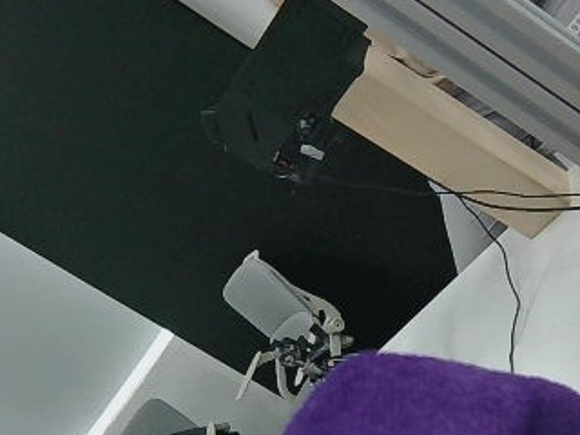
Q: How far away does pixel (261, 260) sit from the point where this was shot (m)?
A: 2.968
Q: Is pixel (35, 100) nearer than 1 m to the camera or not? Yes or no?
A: No
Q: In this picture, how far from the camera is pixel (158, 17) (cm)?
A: 260.1
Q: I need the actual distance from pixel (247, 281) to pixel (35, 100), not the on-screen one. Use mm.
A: 930
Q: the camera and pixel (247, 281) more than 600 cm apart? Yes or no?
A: No
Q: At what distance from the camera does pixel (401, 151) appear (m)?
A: 1.321
